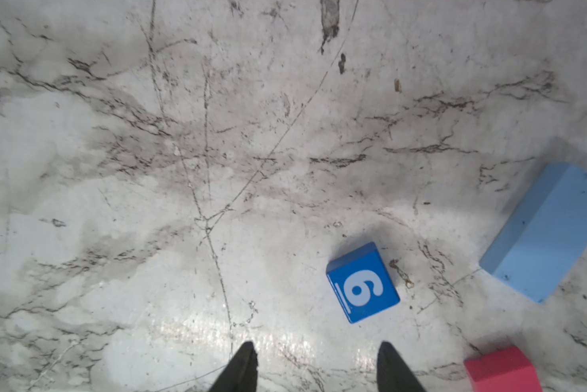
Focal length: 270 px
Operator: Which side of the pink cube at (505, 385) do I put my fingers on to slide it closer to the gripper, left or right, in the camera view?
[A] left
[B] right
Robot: [B]
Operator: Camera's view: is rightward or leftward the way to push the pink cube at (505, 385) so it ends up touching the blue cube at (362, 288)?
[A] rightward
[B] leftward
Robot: [B]
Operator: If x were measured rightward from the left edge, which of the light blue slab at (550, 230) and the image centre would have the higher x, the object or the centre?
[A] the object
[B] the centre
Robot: [A]
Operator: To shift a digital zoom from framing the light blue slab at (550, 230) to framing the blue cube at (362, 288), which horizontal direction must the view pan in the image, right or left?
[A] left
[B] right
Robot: [A]
